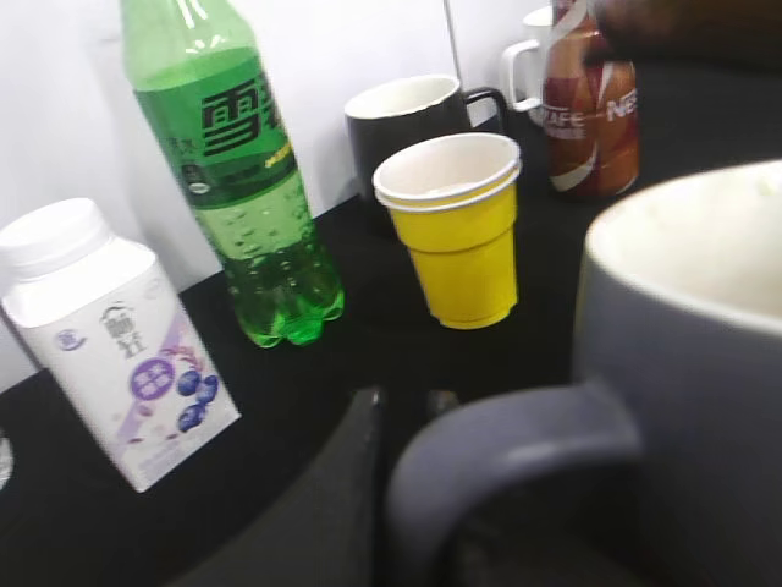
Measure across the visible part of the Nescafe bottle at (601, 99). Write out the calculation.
Actual size ~ 5.6 cm
Edges: (544, 99), (637, 99)
Size in the image = 637 - 544 = 93 px
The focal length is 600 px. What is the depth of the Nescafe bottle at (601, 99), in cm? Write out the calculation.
Depth = focal length * actual size / size in the image = 600 * 5.6 / 93 = 36.1 cm
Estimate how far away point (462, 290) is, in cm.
29.2
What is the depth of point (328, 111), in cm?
45.7
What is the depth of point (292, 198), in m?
0.295
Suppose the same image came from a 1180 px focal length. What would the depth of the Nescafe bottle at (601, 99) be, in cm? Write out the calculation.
Depth = focal length * actual size / size in the image = 1180 * 5.6 / 93 = 71.1 cm
